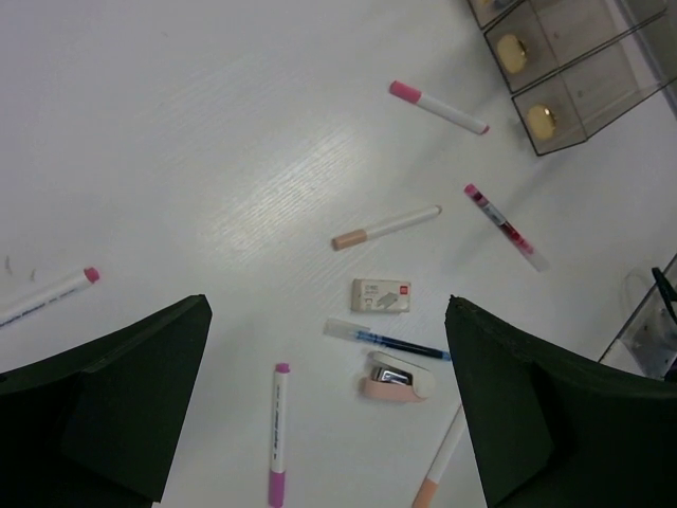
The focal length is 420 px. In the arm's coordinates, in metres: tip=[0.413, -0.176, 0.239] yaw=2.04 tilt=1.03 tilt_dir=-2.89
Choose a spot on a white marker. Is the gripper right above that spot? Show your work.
White marker: at (400, 90)
Going straight down, the gripper lands at: (247, 306)
Gap right in the picture ≈ 0.147 m
Gap up in the picture ≈ 0.217 m
Picture right, in the arm's axes = (cos(yaw), sin(yaw)) = (cos(2.04), sin(2.04)) = (-0.452, 0.892)
Picture up, in the arm's axes = (-sin(yaw), cos(yaw)) = (-0.892, -0.452)
Move = gap right × picture right + gap up × picture up = 0.147 × (-0.452, 0.892) + 0.217 × (-0.892, -0.452) = (-0.260, 0.033) m
New position = tip + move = (0.413, -0.176) + (-0.260, 0.033) = (0.153, -0.143) m
Distance to move = √((-0.260)² + 0.033²) = 0.262 m
Lined up (within 0.02 m)? 0.262 ≥ 0.02, so no
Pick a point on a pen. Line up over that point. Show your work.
Pen: at (340, 328)
Going straight down, the gripper lands at: (247, 306)
Gap right in the picture ≈ 0.086 m
Gap up in the picture ≈ -0.021 m
Picture right, in the arm's axes = (cos(yaw), sin(yaw)) = (cos(2.04), sin(2.04)) = (-0.452, 0.892)
Picture up, in the arm's axes = (-sin(yaw), cos(yaw)) = (-0.892, -0.452)
Move = gap right × picture right + gap up × picture up = 0.086 × (-0.452, 0.892) + (-0.021) × (-0.892, -0.452) = (-0.020, 0.086) m
New position = tip + move = (0.413, -0.176) + (-0.020, 0.086) = (0.393, -0.090) m
Distance to move = √((-0.020)² + 0.086²) = 0.088 m
Lined up before moving (within 0.02 m)? 0.088 ≥ 0.02, so no
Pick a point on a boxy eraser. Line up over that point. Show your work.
Boxy eraser: at (372, 295)
Going straight down, the gripper lands at: (247, 306)
Gap right in the picture ≈ 0.114 m
Gap up in the picture ≈ 0.008 m
Picture right, in the arm's axes = (cos(yaw), sin(yaw)) = (cos(2.04), sin(2.04)) = (-0.452, 0.892)
Picture up, in the arm's axes = (-sin(yaw), cos(yaw)) = (-0.892, -0.452)
Move = gap right × picture right + gap up × picture up = 0.114 × (-0.452, 0.892) + 0.008 × (-0.892, -0.452) = (-0.059, 0.098) m
New position = tip + move = (0.413, -0.176) + (-0.059, 0.098) = (0.354, -0.078) m
Distance to move = √((-0.059)² + 0.098²) = 0.114 m
Lined up before moving (within 0.02 m)? 0.114 ≥ 0.02, so no
